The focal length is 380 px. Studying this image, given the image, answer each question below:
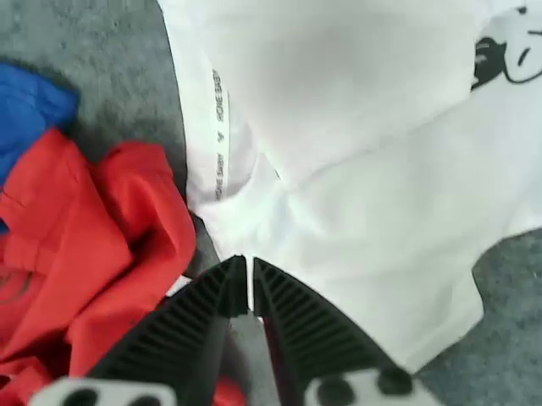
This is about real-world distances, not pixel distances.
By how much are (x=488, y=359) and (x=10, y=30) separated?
35.0 centimetres

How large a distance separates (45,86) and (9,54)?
3.7cm

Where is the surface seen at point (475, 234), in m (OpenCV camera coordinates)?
(0.121, 0.019, 0.226)

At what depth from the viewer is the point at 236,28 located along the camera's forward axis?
0.211 metres

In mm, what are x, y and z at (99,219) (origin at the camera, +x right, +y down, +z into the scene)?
(-82, 8, 187)

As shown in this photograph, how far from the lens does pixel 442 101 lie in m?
0.209

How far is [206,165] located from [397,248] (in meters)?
0.125

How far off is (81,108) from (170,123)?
0.053m

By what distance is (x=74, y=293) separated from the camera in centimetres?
19.2

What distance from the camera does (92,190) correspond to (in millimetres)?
187

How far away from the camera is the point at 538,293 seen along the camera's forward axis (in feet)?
0.757

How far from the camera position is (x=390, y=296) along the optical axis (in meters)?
0.237

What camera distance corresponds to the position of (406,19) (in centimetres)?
20.4

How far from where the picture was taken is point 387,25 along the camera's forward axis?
205 mm

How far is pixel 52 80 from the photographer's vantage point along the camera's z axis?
0.223 m

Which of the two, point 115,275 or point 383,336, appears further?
point 383,336

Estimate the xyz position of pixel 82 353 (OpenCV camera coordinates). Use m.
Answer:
(-0.094, 0.076, 0.193)

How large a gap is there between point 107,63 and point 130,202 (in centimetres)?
8.5

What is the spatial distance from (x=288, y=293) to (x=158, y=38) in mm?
172
